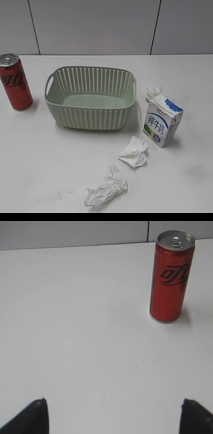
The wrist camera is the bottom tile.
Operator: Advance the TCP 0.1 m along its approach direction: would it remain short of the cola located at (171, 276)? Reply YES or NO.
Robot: YES
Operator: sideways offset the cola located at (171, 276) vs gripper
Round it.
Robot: Right by 0.09 m
